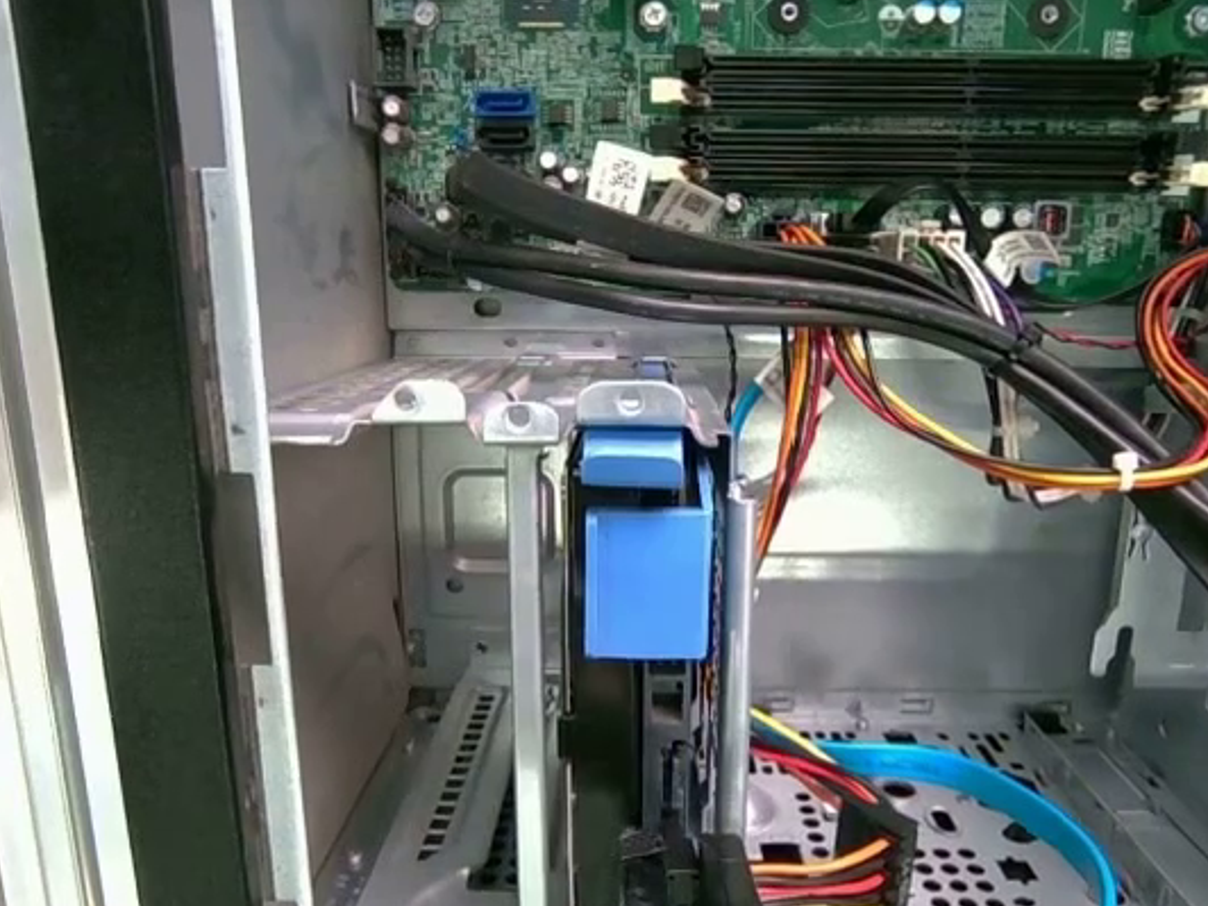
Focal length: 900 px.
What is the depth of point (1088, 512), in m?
0.312
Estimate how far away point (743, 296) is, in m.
0.211
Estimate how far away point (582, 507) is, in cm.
15.1
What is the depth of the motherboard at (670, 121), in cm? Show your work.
Real size ≈ 23.7 cm
Endpoints: (382, 121), (1204, 121)
Size in the image = 1204 - 382 = 822 px
Distance = focal length × real size / size in the image = 900 × 23.7 / 822 = 25.9 cm
